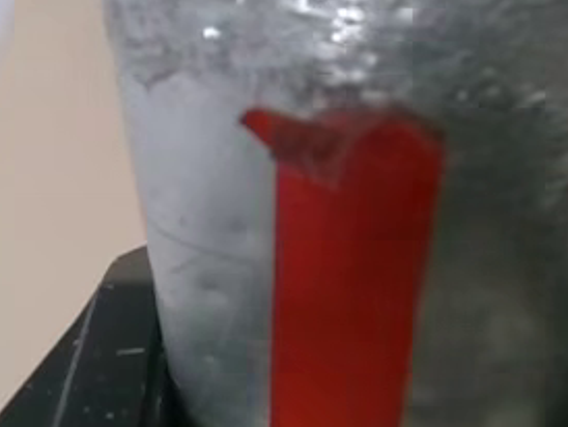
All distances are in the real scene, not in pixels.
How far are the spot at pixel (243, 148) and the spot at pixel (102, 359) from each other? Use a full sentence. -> The distance separating the spot at pixel (243, 148) and the spot at pixel (102, 359) is roughly 2.5 cm.
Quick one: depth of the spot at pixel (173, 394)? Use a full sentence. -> The estimated depth of the spot at pixel (173, 394) from the camera is 7.0 cm.
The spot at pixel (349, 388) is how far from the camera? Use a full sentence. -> Along the camera's viewing axis, the spot at pixel (349, 388) is 5.8 cm out.
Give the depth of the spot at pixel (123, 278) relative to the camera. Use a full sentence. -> The camera is separated from the spot at pixel (123, 278) by 7.8 cm.
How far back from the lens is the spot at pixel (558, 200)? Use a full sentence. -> From where the picture was taken, the spot at pixel (558, 200) is about 5.5 cm away.
